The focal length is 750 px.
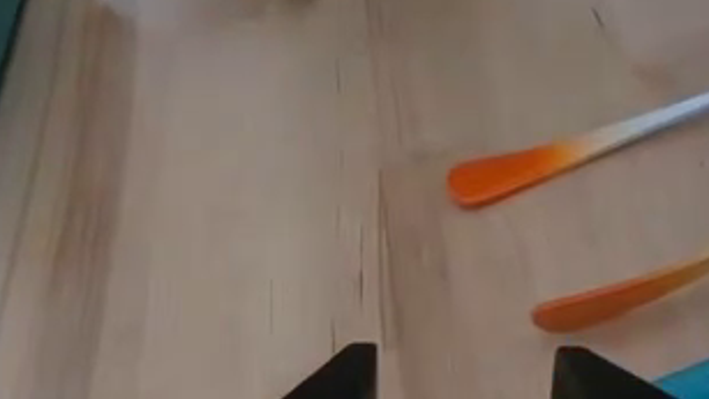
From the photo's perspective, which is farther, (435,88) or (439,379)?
(435,88)

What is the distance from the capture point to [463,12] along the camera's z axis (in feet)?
0.980

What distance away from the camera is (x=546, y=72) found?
0.265 meters

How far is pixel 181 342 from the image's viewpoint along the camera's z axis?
25.9 cm

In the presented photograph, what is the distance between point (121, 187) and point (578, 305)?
197 millimetres

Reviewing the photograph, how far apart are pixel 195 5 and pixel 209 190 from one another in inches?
4.61

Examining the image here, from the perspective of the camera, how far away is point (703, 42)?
247 mm

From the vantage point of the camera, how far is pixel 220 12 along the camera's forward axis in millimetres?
359

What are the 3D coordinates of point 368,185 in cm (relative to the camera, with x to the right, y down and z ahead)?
(0.5, -0.5, 26.7)

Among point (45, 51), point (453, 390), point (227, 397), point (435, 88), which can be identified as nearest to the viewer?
point (453, 390)

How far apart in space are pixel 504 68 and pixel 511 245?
0.076m

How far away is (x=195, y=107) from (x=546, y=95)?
0.491ft

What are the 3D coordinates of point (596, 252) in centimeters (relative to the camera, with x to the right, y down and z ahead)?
(7.3, 1.6, 21.9)

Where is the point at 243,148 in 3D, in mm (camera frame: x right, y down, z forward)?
(-43, -19, 302)

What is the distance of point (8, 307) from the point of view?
11.86 inches

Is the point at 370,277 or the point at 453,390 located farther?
the point at 370,277

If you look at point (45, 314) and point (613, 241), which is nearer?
point (613, 241)

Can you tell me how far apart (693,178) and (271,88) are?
17.1 cm

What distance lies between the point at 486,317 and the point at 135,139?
182 mm

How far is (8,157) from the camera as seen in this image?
1.174 feet

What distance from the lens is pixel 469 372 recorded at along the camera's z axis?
213mm

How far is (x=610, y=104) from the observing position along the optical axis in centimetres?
24.7

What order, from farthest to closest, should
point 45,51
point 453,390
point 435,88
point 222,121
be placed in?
point 45,51 → point 222,121 → point 435,88 → point 453,390
